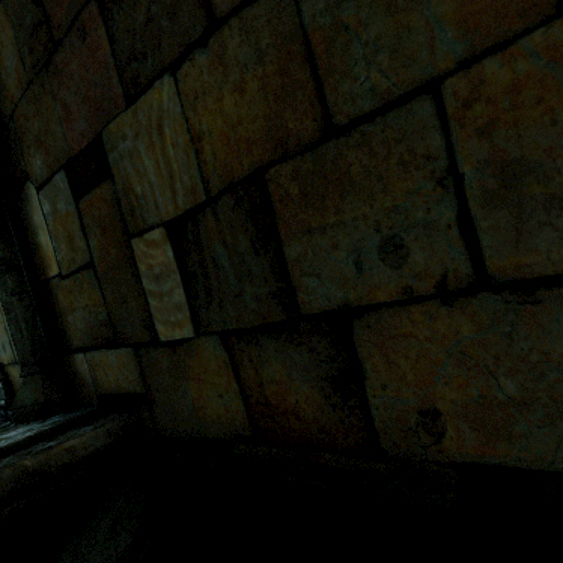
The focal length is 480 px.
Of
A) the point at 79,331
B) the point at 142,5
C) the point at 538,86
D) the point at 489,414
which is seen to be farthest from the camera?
the point at 79,331

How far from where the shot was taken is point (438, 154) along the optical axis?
0.88 m

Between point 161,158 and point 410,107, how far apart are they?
87 cm

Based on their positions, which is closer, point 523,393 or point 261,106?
point 523,393

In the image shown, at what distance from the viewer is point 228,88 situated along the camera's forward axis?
4.08ft

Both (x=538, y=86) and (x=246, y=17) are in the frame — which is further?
(x=246, y=17)

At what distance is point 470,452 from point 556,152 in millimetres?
599

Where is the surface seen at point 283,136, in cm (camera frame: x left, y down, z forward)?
(-1, -34, 114)

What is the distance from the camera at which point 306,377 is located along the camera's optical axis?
1.26m

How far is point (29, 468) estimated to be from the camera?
1.77 m

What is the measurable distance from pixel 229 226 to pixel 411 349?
62 cm

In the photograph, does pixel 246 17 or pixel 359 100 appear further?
pixel 246 17

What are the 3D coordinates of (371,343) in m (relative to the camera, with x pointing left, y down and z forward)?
(-0.21, 0.14, 1.08)

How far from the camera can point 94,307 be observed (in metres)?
2.10

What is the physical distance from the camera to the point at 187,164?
56.3 inches

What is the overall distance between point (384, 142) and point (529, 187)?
297 millimetres

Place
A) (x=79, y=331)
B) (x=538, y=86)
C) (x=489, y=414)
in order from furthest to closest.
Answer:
1. (x=79, y=331)
2. (x=489, y=414)
3. (x=538, y=86)

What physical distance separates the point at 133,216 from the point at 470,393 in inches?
49.6

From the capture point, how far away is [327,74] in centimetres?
102

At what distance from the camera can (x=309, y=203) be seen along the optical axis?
3.70ft

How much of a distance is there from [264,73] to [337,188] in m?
0.34

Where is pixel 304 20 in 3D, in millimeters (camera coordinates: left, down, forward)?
(-53, -555, 1032)

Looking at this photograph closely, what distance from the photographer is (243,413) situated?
1494 mm
